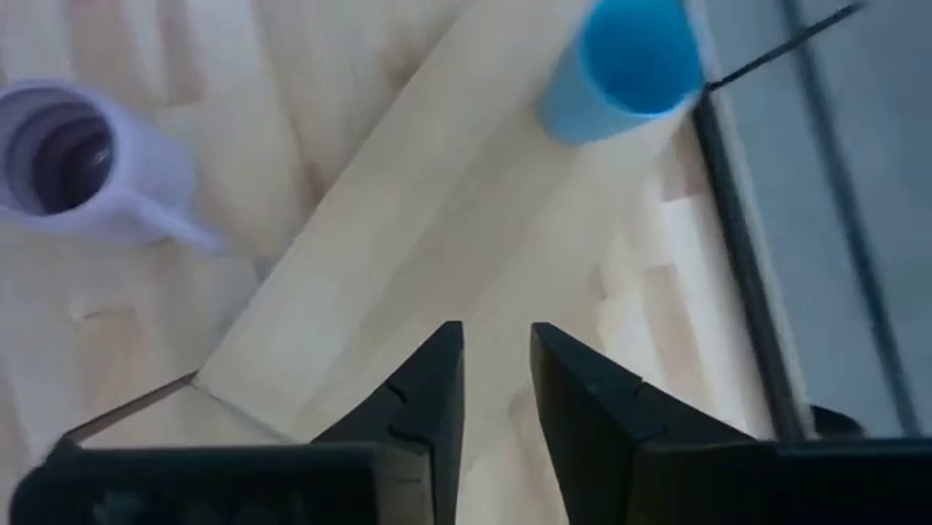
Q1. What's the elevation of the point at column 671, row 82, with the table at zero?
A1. 0.085 m

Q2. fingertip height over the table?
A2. 0.239 m

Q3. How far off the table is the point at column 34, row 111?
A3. 0.039 m

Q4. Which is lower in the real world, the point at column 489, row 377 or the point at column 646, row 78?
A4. the point at column 489, row 377

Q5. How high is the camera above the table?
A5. 0.346 m

